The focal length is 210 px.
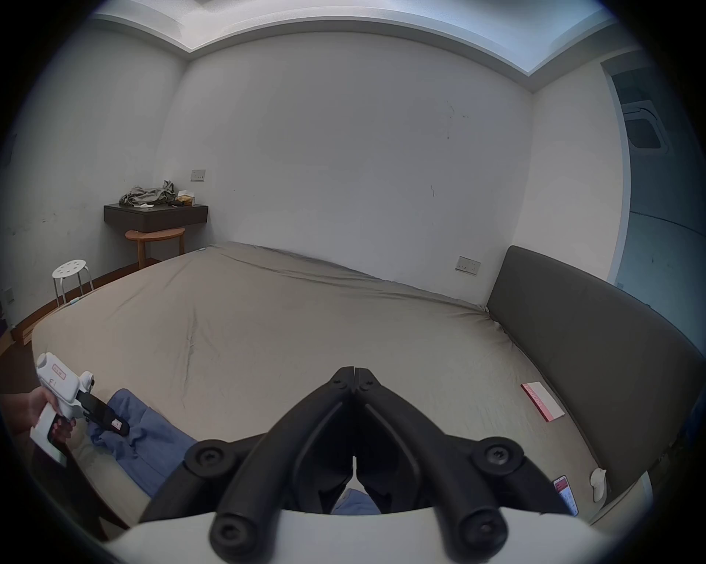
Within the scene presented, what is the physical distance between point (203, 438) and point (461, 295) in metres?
1.546

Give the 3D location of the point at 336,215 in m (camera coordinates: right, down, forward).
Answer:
(-0.102, -0.428, 1.294)

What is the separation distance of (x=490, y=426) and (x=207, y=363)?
77.5cm

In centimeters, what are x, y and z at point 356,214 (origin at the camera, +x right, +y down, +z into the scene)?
(2.7, -43.2, 127.6)

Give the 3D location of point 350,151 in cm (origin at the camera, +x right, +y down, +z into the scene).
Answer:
(-1.2, -82.2, 114.9)

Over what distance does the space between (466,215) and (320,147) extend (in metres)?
1.037

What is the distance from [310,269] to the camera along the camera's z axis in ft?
4.014

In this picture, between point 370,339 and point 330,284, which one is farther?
point 330,284

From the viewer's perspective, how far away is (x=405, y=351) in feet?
2.273

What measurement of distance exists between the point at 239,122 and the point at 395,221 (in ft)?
4.564

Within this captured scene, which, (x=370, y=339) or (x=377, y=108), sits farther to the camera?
(x=377, y=108)

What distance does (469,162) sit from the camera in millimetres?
1073

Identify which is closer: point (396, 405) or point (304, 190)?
point (396, 405)

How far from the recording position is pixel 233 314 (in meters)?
0.640

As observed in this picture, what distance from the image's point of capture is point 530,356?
0.760m

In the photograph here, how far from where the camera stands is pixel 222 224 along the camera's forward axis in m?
1.395

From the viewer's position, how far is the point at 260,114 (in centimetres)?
109.2

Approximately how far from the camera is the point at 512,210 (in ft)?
3.685

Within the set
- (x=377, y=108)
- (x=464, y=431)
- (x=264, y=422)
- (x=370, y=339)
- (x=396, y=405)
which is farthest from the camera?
(x=377, y=108)

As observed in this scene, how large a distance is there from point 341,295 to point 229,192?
46.71 inches

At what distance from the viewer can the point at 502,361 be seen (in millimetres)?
732

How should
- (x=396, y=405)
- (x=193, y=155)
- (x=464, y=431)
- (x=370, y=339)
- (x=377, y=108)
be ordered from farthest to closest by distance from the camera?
1. (x=193, y=155)
2. (x=377, y=108)
3. (x=370, y=339)
4. (x=464, y=431)
5. (x=396, y=405)

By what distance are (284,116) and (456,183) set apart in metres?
1.237
